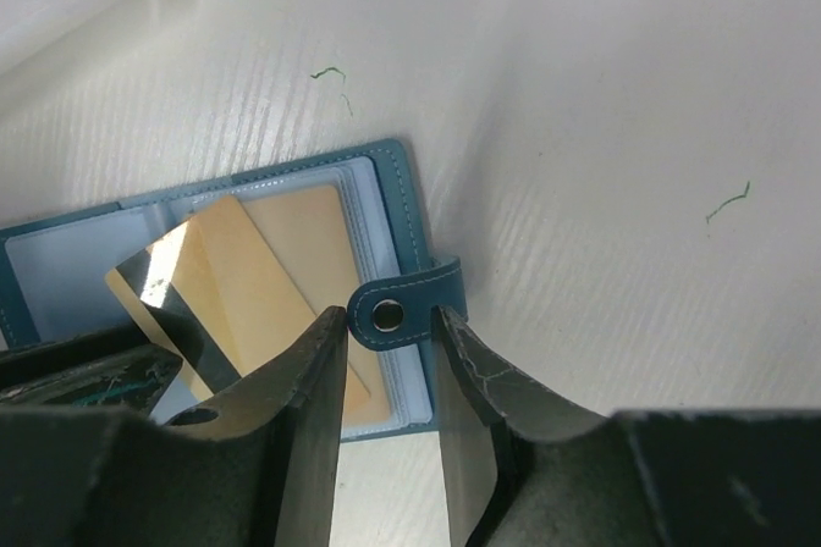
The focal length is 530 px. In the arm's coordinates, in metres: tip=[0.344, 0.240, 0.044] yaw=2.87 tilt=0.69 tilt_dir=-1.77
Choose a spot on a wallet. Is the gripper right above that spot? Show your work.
Wallet: pixel (44, 260)
Going straight down, the gripper lands at: (388, 311)
Error right in the picture ≈ -0.128 m
Error up in the picture ≈ 0.007 m
Picture right, in the arm's axes = (cos(yaw), sin(yaw)) = (cos(2.87), sin(2.87)) = (-0.963, 0.268)
Picture up, in the arm's axes = (-sin(yaw), cos(yaw)) = (-0.268, -0.963)
Move = error right * picture right + error up * picture up = -0.128 * (-0.963, 0.268) + 0.007 * (-0.268, -0.963) = (0.121, -0.041) m
Target = tip + move = (0.344, 0.240) + (0.121, -0.041) = (0.465, 0.199) m
Length of the move = sqrt(0.121^2 + (-0.041)^2) = 0.128 m
Lined up (within 0.02 m)? 0.128 >= 0.02, so no
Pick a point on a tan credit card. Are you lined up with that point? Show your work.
Tan credit card: pixel (207, 275)
Going straight down, the gripper lands at: (388, 311)
Error right in the picture ≈ -0.064 m
Error up in the picture ≈ 0.004 m
Picture right, in the arm's axes = (cos(yaw), sin(yaw)) = (cos(2.87), sin(2.87)) = (-0.963, 0.268)
Picture up, in the arm's axes = (-sin(yaw), cos(yaw)) = (-0.268, -0.963)
Move = error right * picture right + error up * picture up = -0.064 * (-0.963, 0.268) + 0.004 * (-0.268, -0.963) = (0.061, -0.021) m
Target = tip + move = (0.344, 0.240) + (0.061, -0.021) = (0.405, 0.219) m
Length of the move = sqrt(0.061^2 + (-0.021)^2) = 0.065 m
Lined up (within 0.02 m)? 0.065 >= 0.02, so no
